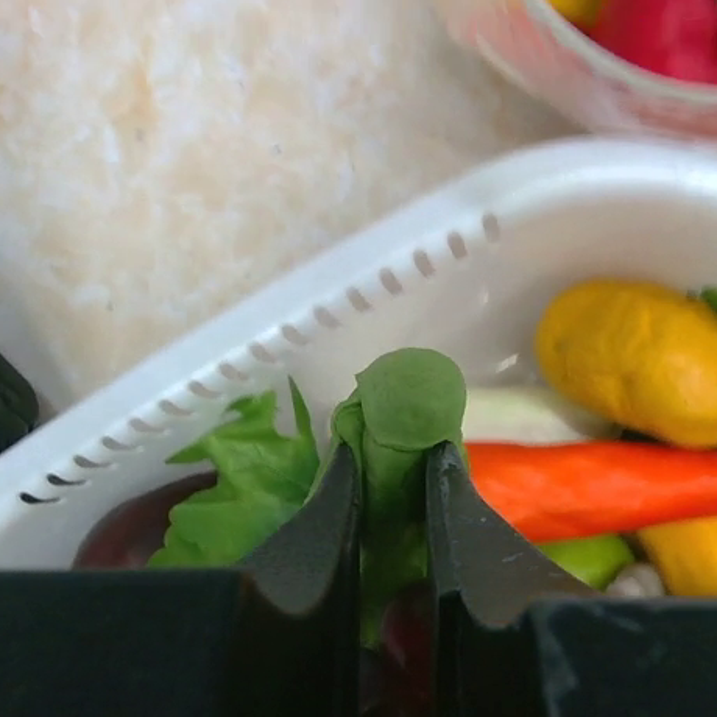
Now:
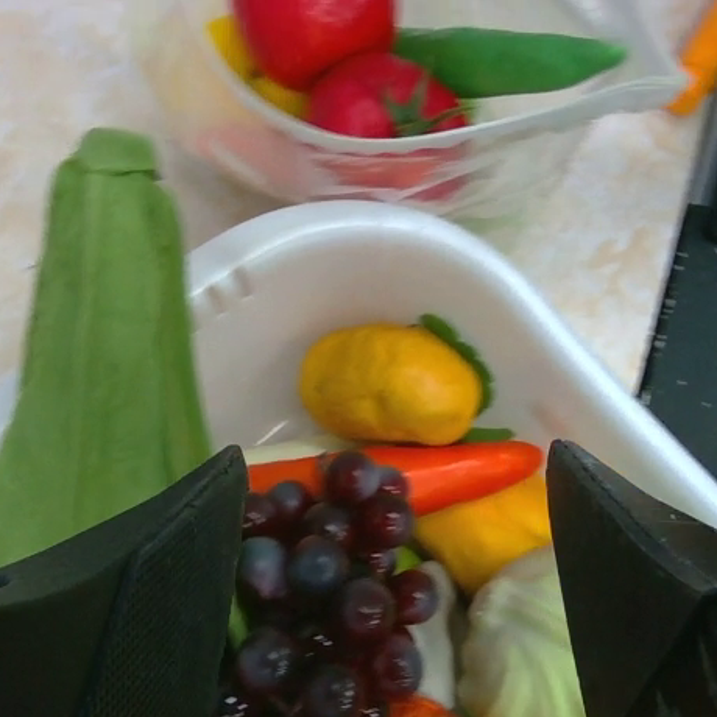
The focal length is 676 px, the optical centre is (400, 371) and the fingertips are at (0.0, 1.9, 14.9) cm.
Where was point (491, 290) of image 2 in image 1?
out of view
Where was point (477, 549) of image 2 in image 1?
[703, 567]
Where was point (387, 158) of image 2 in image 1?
[705, 107]
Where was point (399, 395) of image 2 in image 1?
[653, 383]
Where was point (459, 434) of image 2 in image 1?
out of view
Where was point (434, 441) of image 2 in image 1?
[684, 442]
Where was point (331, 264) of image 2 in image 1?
[604, 211]
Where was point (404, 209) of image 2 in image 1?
[715, 160]
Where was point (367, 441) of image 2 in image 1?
[602, 419]
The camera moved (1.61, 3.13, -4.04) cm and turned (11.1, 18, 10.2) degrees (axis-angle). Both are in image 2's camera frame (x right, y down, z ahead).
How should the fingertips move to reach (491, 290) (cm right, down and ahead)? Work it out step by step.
In image 1: out of view, so can't triangulate
Estimated depth ≈ 26.4 cm
Right of the camera = (x - centre x) × depth / focal length = (491 - 400) × 26.4 / 676 = 3.6 cm
Down from the camera = (y - centre y) × depth / focal length = (290 - 371) × 26.4 / 676 = -3.2 cm
From the fingertips = (right, down, depth) - fingertips = (3.6, -3.2, 26.4) - (0.0, 1.9, 14.9) = (3.6, -5.1, 11.5) cm
Would the fingertips close on that exact spot? no
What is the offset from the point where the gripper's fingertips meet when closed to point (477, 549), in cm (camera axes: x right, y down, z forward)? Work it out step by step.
In image 1: (703, 567)
Lens distortion: small
With the camera's turn undone = (703, 567) rotated by (-11.1, -18, -10.2) degrees = (525, 654)
Disparity in y = 654 - 549 = 105 px
Pixels from centre = 654 - 371 = 283 px
Depth = (focal length × move down - pixels from centre × move ahead) / disparity = (676 × 3.13 - 283 × (-4.04)) / 105 = (2115.88 - (-1143.32)) / 105 = 3259.2 / 105 = 31.0 cm
Right of the camera = (x - centre x) × depth / focal length = (477 - 400) × 31.0 / 676 = 3.5 cm
Down from the camera = (y - centre y) × depth / focal length = (549 - 371) × 31.0 / 676 = 8.2 cm
From the fingertips = (right, down, depth) - fingertips = (3.5, 8.2, 31.0) - (0.0, 1.9, 14.9) = (3.5, 6.3, 16.1) cm
Would the fingertips close on that exact spot? no
